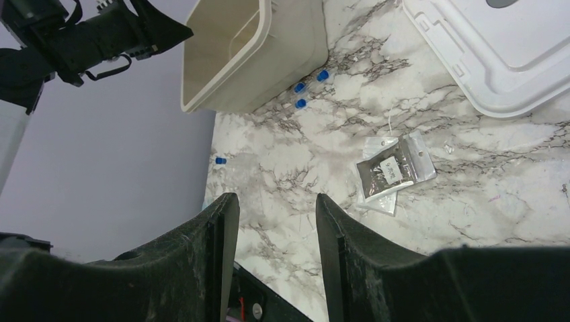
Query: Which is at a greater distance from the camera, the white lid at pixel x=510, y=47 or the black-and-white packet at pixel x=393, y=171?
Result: The black-and-white packet is farther.
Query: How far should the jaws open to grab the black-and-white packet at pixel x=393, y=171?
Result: It's about 0.057 meters across.
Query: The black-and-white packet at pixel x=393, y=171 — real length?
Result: That's around 0.090 meters.
